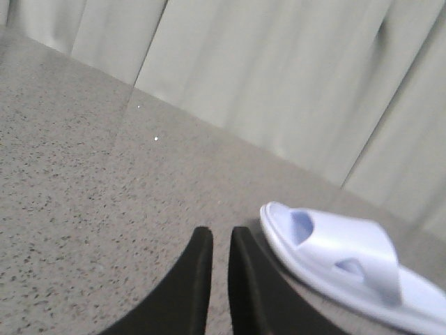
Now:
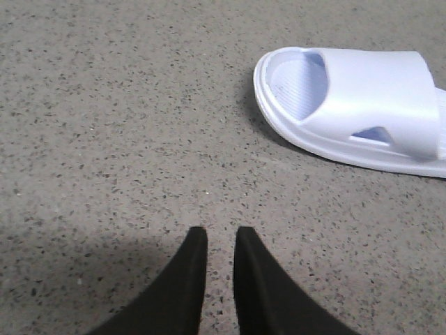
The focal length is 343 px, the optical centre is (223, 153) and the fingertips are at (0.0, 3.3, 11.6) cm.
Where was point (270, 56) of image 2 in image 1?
[271, 203]
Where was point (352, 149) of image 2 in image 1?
[334, 280]
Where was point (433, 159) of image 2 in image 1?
[398, 304]
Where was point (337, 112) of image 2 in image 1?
[322, 245]
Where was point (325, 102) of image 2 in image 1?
[312, 237]
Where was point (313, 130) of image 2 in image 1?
[305, 254]
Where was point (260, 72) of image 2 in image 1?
[265, 209]
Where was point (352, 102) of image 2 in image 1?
[332, 238]
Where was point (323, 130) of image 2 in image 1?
[312, 255]
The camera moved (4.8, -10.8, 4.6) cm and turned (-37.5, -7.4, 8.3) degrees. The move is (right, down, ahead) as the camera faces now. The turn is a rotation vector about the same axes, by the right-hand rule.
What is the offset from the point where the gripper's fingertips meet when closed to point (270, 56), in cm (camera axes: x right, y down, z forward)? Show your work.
Same point in image 1: (271, 203)
Lens distortion: small
With the camera's turn undone = (271, 203) rotated by (37.5, 7.4, -8.3) degrees = (319, -54)
Shift in y = -54 - 56 = -110 px
Pixels from centre = -54 - 153 = -207 px
Depth = (focal length * move down - pixels from centre * move ahead) / shift = (343 * (-10.8) - (-207) * 4.6) / (-110) = (-3704.4 - (-952.2)) / (-110) = -2752.2 / (-110) = 25.0 cm
Right of the camera = (x - centre x) * depth / focal length = (270 - 223) * 25.0 / 343 = 3.4 cm
Down from the camera = (y - centre y) * depth / focal length = (56 - 153) * 25.0 / 343 = -7.1 cm
From the fingertips = (right, down, depth) - fingertips = (3.4, -7.1, 25.0) - (0.0, 3.3, 11.6) = (3.4, -10.4, 13.4) cm
Between the fingers? no
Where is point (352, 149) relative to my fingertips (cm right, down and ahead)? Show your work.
Same point in image 1: (334, 280)
Lens distortion: small
With the camera's turn undone = (334, 280) rotated by (37.5, 7.4, -8.3) degrees = (387, 26)
Shift in y = 26 - 149 = -123 px
Pixels from centre = 26 - 153 = -127 px
Depth = (focal length * move down - pixels from centre * move ahead) / shift = (343 * (-10.8) - (-127) * 4.6) / (-123) = (-3704.4 - (-584.2)) / (-123) = -3120.2 / (-123) = 25.4 cm
Right of the camera = (x - centre x) * depth / focal length = (352 - 223) * 25.4 / 343 = 9.6 cm
Down from the camera = (y - centre y) * depth / focal length = (149 - 153) * 25.4 / 343 = -0.3 cm
From the fingertips = (right, down, depth) - fingertips = (9.6, -0.3, 25.4) - (0.0, 3.3, 11.6) = (9.6, -3.6, 13.8) cm
Between the fingers? no
